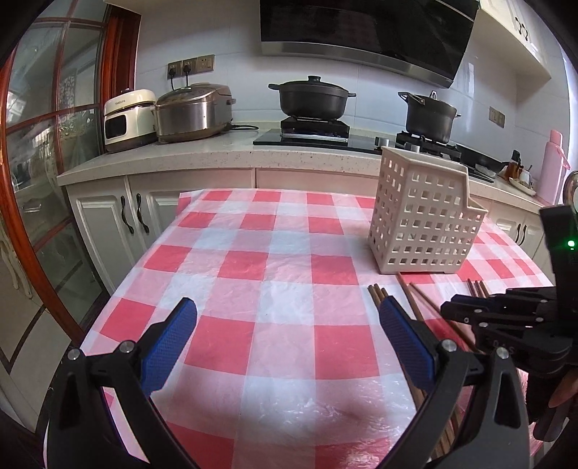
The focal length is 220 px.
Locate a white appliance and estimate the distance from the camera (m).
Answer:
(126,119), 0.581 m

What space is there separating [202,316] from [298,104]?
638 millimetres

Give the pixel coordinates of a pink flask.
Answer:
(553, 170)

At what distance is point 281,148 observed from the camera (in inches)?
18.38

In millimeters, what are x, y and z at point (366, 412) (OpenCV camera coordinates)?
(60, 134, 124)

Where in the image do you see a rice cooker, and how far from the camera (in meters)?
[193,112], 0.591 meters

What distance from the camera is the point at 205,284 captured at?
0.243 m

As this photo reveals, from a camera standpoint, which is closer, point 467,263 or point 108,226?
point 467,263

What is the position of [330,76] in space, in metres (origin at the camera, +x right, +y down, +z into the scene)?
(0.192, -0.735, 0.812)

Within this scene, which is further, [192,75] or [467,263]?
[192,75]

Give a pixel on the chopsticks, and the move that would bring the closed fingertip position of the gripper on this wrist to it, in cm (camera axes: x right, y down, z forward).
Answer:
(378,291), offset (10.3, 2.7, 10.6)

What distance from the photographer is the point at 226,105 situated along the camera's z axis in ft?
2.331

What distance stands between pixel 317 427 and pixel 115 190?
73.0 centimetres

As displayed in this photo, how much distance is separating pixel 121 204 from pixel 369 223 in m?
0.669

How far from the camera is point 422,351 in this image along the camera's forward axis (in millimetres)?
66

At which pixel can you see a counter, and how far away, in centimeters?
[217, 155], 45.4 centimeters

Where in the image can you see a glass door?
[36,180]

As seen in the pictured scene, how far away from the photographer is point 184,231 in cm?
34.1

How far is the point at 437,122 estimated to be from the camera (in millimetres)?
577

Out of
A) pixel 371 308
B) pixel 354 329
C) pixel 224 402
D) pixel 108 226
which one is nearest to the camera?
pixel 224 402

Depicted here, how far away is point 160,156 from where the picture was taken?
0.454 metres

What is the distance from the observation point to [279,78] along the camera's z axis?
829mm

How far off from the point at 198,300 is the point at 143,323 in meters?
0.068
